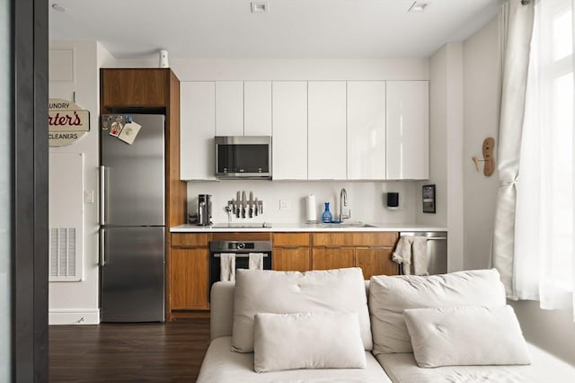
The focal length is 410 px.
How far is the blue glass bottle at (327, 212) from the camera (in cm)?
475.0
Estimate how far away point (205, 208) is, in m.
4.426
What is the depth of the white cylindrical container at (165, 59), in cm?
419.9
